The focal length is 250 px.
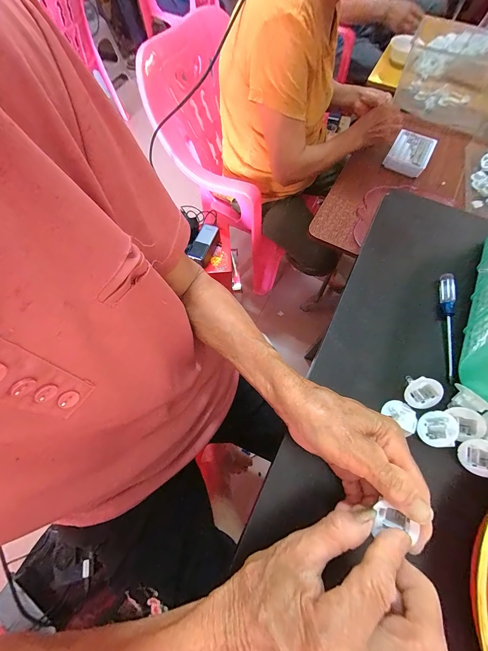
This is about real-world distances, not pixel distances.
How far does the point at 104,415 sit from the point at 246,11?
805mm

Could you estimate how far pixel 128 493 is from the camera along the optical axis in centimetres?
34.0

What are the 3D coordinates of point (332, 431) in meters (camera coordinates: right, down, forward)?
(0.063, 0.076, 0.183)

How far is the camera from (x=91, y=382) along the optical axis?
0.615ft

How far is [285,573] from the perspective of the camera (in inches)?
6.35

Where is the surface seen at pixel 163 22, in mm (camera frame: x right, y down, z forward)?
(-566, -2127, 1792)

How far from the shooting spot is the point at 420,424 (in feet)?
0.795

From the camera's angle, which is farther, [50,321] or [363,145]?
[363,145]

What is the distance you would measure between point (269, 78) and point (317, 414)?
26.29 inches

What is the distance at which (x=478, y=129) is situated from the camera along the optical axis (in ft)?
2.571

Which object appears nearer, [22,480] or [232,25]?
[22,480]

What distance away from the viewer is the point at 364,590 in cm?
14.2

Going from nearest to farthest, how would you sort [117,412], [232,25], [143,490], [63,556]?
[117,412] < [143,490] < [63,556] < [232,25]

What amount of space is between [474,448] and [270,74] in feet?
2.308

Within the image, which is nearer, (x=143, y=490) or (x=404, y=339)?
(x=143, y=490)

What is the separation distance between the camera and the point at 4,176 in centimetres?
12.1

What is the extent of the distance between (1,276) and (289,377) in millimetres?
197

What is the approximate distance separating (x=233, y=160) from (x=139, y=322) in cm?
75.1

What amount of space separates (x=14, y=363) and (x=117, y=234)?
0.097 metres

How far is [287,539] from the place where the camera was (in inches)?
7.04

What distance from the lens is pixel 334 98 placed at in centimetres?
78.2

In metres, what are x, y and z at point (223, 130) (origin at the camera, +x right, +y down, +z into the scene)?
(-0.058, -0.562, 0.735)

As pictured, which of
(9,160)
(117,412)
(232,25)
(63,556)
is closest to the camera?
(9,160)
